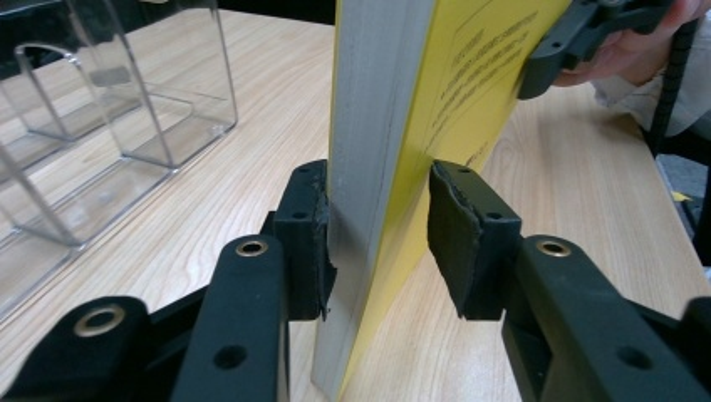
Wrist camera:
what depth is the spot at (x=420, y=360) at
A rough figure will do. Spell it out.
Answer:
Seventeen centimetres.
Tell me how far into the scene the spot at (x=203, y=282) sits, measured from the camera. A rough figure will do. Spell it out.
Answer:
Twenty centimetres.
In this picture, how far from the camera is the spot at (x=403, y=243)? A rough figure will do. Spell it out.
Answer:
Thirteen centimetres.
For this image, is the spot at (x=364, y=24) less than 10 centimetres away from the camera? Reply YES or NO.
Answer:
YES.
